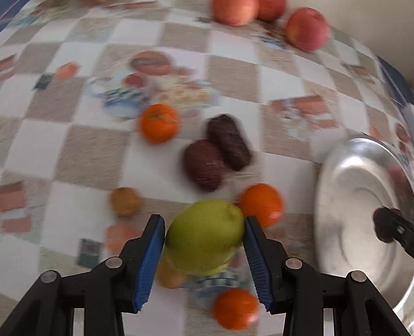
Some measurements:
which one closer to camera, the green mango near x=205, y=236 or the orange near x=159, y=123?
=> green mango
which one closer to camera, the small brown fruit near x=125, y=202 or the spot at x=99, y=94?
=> small brown fruit near x=125, y=202
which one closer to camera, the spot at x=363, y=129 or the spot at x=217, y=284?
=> spot at x=217, y=284
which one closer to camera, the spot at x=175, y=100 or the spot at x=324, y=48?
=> spot at x=175, y=100
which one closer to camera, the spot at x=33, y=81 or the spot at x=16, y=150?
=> spot at x=16, y=150
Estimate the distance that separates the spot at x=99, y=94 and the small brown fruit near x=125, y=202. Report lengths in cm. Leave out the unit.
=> 12.6
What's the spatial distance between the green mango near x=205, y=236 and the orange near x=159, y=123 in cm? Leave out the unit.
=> 11.7
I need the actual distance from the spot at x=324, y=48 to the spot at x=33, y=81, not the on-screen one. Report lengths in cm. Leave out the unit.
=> 48.1
